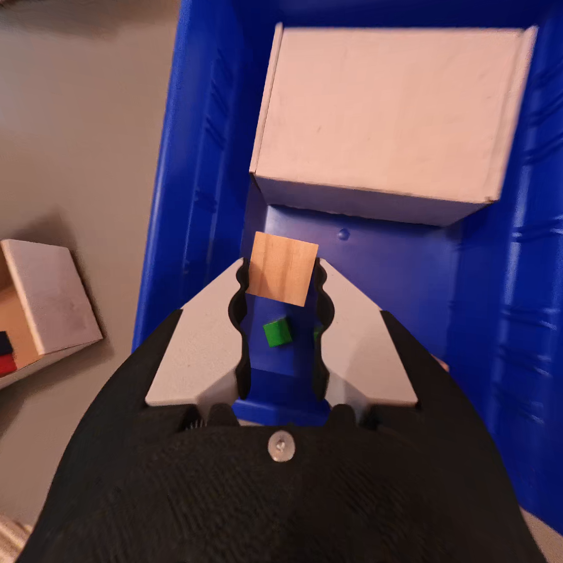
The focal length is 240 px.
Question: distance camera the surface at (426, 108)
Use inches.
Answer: 5.8 in.

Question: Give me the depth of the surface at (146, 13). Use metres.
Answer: 0.244 m.

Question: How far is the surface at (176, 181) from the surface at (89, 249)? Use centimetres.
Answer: 18.4 cm.

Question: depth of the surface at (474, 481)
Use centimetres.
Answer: 4.8 cm.

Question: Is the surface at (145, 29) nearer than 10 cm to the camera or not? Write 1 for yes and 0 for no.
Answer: 0

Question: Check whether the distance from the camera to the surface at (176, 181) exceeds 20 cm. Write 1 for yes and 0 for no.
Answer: 0

